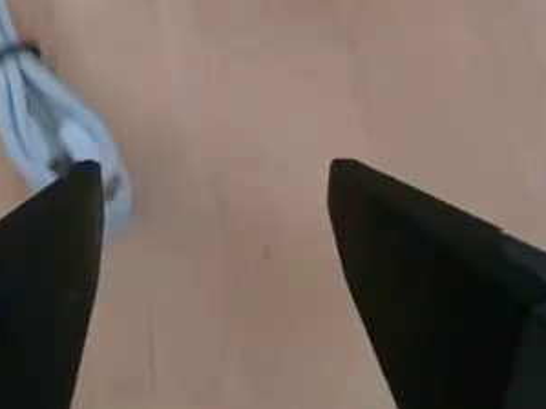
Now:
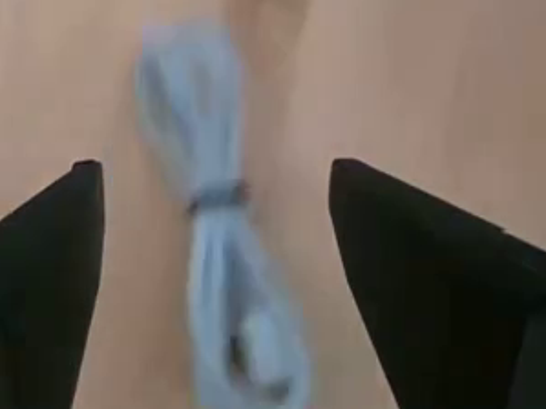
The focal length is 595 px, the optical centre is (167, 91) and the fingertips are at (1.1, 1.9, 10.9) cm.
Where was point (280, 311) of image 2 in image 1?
[86, 117]
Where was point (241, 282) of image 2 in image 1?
[46, 100]
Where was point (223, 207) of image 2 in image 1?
[10, 53]
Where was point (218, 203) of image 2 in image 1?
[5, 53]
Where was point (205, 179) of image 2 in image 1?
out of view
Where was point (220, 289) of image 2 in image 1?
[25, 111]
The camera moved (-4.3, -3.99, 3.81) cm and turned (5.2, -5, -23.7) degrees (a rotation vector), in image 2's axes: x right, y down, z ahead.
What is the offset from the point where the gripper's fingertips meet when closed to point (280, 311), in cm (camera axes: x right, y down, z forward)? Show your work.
Match in image 1: (86, 117)
Lens distortion: small
Corrected for the turn = (86, 117) rotated by (-5.2, 5, 23.7) degrees = (122, 145)
Parallax in y = 145 - 311 = -166 px
Pixels from centre = 145 - 91 = 54 px
Depth = (focal length * move down - pixels from centre * move ahead) / parallax = (595 * (-3.99) - 54 * 3.81) / (-166) = (-2374.05 - 205.74) / (-166) = -2579.79 / (-166) = 15.5 cm
Right of the camera = (x - centre x) * depth / focal length = (280 - 167) * 15.5 / 595 = 2.9 cm
Down from the camera = (y - centre y) * depth / focal length = (311 - 91) * 15.5 / 595 = 5.7 cm
Offset = (right, down, depth) - fingertips = (2.9, 5.7, 15.5) - (1.1, 1.9, 10.9) = (1.8, 3.8, 4.6) cm
Between the fingers? no
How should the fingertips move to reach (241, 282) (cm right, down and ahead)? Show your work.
Match in image 1: (46, 100)
Lens distortion: small
Corrected for the turn = (46, 100) rotated by (-5.2, 5, 23.7) degrees = (93, 114)
Parallax in y = 114 - 282 = -168 px
Pixels from centre = 114 - 91 = 23 px
Depth = (focal length * move down - pixels from centre * move ahead) / parallax = (595 * (-3.99) - 23 * 3.81) / (-168) = (-2374.05 - 87.63) / (-168) = -2461.68 / (-168) = 14.7 cm
Right of the camera = (x - centre x) * depth / focal length = (241 - 167) * 14.7 / 595 = 1.8 cm
Down from the camera = (y - centre y) * depth / focal length = (282 - 91) * 14.7 / 595 = 4.7 cm
Offset = (right, down, depth) - fingertips = (1.8, 4.7, 14.7) - (1.1, 1.9, 10.9) = (0.7, 2.8, 3.8) cm
Between the fingers? no
